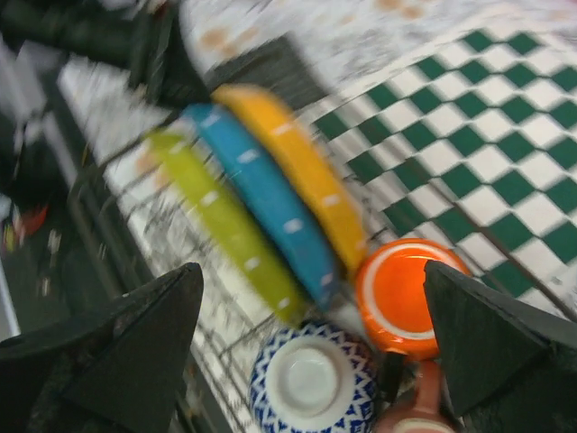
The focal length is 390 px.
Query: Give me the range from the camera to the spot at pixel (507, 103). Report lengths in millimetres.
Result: 438
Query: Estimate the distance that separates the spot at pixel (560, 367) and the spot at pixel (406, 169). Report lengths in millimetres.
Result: 386
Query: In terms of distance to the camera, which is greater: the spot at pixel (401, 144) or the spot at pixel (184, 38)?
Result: spot at pixel (401, 144)
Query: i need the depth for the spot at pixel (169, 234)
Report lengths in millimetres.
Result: 465
